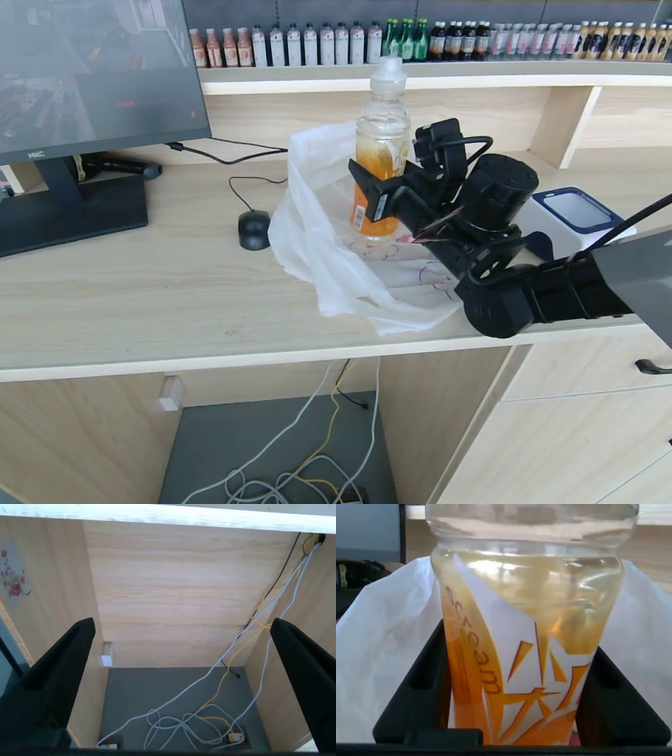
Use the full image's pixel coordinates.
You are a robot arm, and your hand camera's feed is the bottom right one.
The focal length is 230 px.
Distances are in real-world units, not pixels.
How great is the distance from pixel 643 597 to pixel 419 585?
0.558 ft

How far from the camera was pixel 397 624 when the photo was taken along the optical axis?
18.0 cm

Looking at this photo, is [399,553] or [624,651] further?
[399,553]

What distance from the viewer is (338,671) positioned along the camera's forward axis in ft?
0.415

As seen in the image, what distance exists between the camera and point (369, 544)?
0.327m

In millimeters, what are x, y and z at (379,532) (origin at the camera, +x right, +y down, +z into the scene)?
(-182, -143, 322)

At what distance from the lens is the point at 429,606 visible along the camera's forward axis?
0.657 ft

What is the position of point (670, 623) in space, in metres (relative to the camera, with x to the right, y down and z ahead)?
(0.108, -0.004, 0.154)

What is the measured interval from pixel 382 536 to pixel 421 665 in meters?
0.314

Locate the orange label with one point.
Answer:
(524, 678)

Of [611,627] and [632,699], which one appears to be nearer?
[632,699]

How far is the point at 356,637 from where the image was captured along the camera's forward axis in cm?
14.3

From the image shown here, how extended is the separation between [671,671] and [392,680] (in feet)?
0.648

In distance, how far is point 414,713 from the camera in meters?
0.069

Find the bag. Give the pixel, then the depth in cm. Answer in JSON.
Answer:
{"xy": [359, 658], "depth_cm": 14.3}

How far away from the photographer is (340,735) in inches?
4.74

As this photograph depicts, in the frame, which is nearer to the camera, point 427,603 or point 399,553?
point 427,603

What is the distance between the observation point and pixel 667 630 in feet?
0.514

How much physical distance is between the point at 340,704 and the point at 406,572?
0.108 meters
